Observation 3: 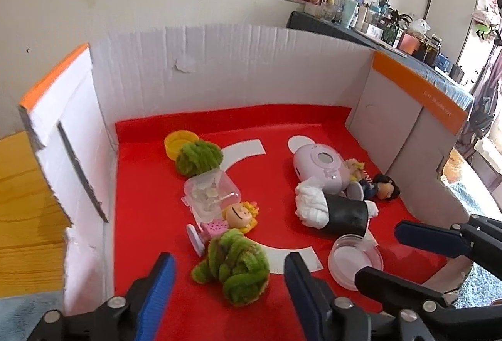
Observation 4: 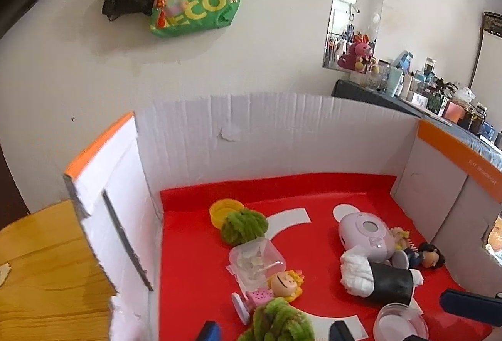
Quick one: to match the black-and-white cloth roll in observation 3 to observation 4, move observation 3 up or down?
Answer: down
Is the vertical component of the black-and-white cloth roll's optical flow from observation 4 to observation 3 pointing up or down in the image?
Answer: up
